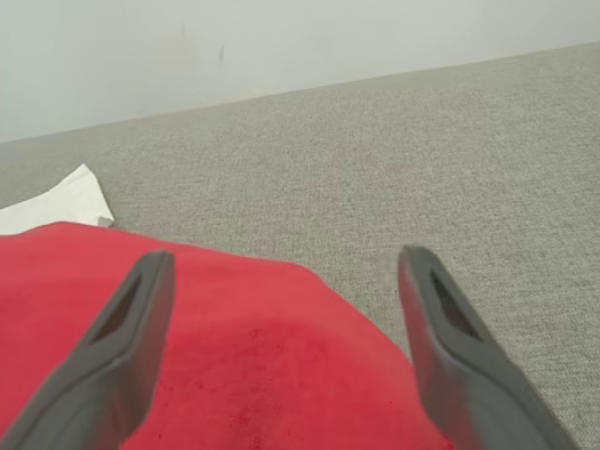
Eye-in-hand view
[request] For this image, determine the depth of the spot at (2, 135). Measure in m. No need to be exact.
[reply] 0.68 m
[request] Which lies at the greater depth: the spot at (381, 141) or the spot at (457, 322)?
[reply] the spot at (381, 141)
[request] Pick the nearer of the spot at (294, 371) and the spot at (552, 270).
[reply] the spot at (294, 371)
